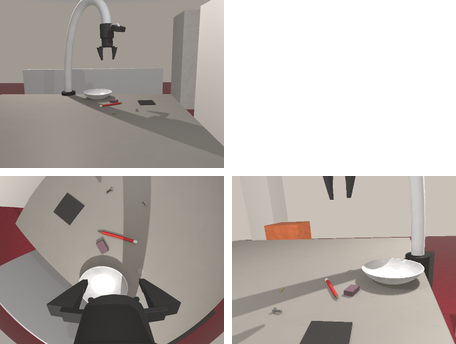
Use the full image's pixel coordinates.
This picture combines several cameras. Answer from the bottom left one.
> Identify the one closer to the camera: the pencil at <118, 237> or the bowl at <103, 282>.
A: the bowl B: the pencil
B
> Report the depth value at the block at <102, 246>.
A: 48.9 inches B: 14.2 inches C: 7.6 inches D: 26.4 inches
B
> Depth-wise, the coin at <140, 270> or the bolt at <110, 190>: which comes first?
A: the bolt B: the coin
A
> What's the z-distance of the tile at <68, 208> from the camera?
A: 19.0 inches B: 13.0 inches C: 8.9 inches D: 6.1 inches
B
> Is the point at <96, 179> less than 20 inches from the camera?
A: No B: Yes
B
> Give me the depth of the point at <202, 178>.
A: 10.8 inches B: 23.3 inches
A
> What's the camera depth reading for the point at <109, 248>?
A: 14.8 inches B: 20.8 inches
A
